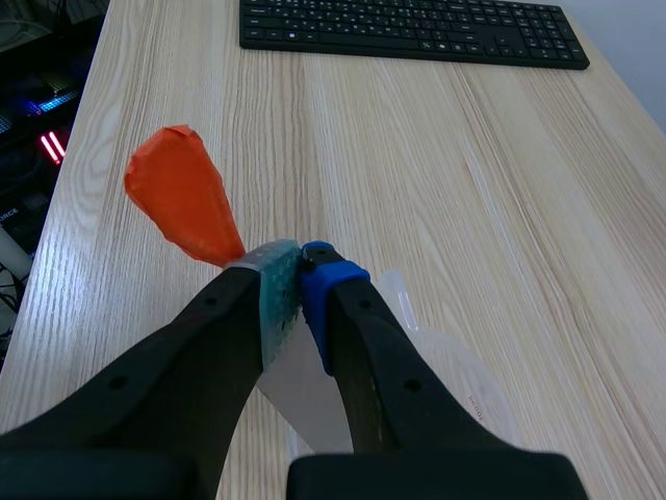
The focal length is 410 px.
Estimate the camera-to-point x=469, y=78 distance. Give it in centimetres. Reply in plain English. Looks like 44.9 centimetres.
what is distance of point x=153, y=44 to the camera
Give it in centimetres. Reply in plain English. I'd estimate 41.2 centimetres.
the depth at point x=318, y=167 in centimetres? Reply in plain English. About 35.0 centimetres from the camera.
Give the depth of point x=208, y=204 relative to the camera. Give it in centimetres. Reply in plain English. 10.1 centimetres or so.
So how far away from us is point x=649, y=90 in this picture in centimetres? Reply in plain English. Somewhere near 57.1 centimetres.
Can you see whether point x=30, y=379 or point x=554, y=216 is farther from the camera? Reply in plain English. Point x=554, y=216, by depth.
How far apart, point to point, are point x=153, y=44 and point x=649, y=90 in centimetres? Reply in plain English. About 65.2 centimetres.
